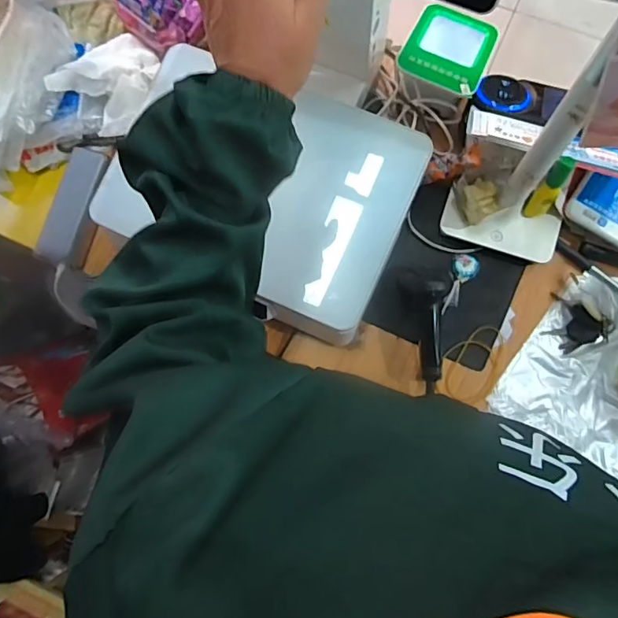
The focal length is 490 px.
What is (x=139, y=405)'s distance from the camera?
26.2 centimetres

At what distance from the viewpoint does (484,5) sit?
337 millimetres

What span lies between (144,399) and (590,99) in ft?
1.512

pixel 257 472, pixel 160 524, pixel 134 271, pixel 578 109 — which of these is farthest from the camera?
pixel 578 109

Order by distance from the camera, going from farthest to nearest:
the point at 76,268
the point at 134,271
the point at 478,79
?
the point at 76,268 → the point at 478,79 → the point at 134,271

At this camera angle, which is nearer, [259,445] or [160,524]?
[160,524]

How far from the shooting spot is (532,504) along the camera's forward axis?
0.306 m

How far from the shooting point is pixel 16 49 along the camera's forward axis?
0.644m

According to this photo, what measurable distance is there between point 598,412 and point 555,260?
8.02 inches

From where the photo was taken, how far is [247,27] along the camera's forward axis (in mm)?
309

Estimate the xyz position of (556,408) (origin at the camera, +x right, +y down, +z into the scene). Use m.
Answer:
(0.314, 0.126, 0.618)

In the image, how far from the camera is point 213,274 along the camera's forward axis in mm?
365

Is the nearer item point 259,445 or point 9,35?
point 259,445

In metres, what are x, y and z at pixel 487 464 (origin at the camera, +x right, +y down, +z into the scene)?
(0.120, 0.104, 0.325)

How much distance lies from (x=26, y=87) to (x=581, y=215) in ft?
2.460

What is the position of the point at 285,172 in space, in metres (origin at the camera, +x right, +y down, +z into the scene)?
(-0.018, -0.103, 0.364)

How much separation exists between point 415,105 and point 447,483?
51.2 cm

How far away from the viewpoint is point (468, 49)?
0.672 metres

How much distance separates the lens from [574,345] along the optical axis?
0.634 meters

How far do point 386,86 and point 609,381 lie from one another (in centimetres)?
50.2

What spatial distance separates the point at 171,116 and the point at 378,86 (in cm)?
45.3

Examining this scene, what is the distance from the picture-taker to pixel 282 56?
1.039 ft
